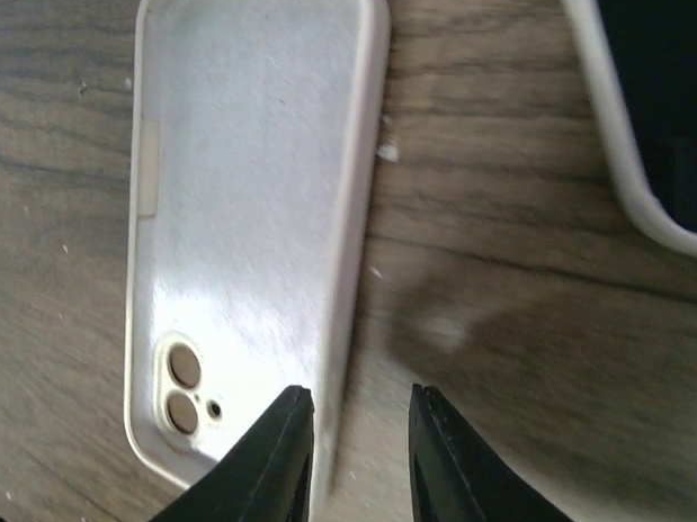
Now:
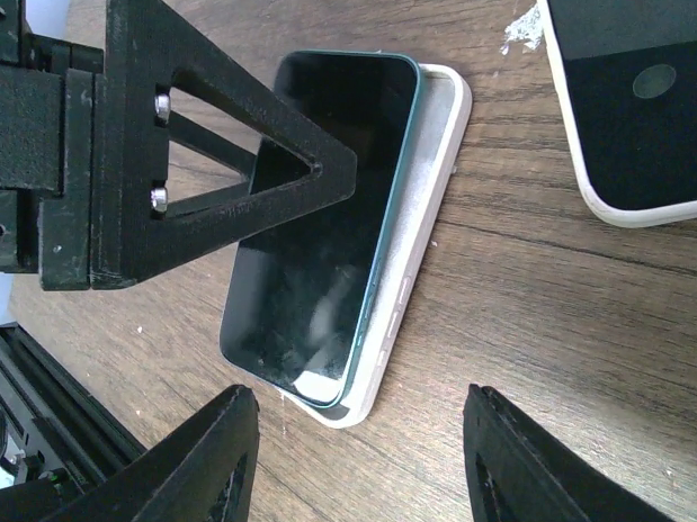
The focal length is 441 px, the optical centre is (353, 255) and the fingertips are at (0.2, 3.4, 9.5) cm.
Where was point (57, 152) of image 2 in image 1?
out of view
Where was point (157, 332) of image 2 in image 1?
[8, 393]
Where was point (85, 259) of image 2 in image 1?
out of view
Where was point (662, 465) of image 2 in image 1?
out of view
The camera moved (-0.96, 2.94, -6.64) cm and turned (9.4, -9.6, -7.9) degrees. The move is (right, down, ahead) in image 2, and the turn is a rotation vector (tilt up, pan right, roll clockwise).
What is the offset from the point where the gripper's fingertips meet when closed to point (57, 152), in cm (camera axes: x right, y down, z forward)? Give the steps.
Match in image 1: out of view, so can't triangulate
Estimated depth ≈ 9.4 cm
Right of the camera = (x - centre x) · depth / focal length = (57 - 353) · 9.4 / 441 = -6.3 cm
Down from the camera = (y - centre y) · depth / focal length = (152 - 255) · 9.4 / 441 = -2.2 cm
Offset = (right, down, depth) - fingertips = (-6.3, -2.2, 9.4) - (0.2, 3.4, 9.5) = (-6.5, -5.6, -0.1) cm
Between the fingers? no
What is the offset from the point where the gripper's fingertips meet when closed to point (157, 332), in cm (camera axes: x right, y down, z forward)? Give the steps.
Match in image 1: (8, 393)
Lens distortion: small
Corrected for the turn = (8, 393) rotated by (-9.4, 9.6, 7.9) degrees = (81, 414)
Shift in y = 414 - 332 = 82 px
Pixels from centre = 414 - 255 = 159 px
Depth = (focal length · move down - pixels from centre · move ahead) / shift = (441 · 2.94 - 159 · (-6.64)) / 82 = (1296.54 - (-1055.76)) / 82 = 2352.3 / 82 = 28.7 cm
Right of the camera = (x - centre x) · depth / focal length = (157 - 353) · 28.7 / 441 = -12.8 cm
Down from the camera = (y - centre y) · depth / focal length = (332 - 255) · 28.7 / 441 = 5.0 cm
Offset = (right, down, depth) - fingertips = (-12.8, 5.0, 28.7) - (0.2, 3.4, 9.5) = (-13.0, 1.6, 19.2) cm
Between the fingers? no
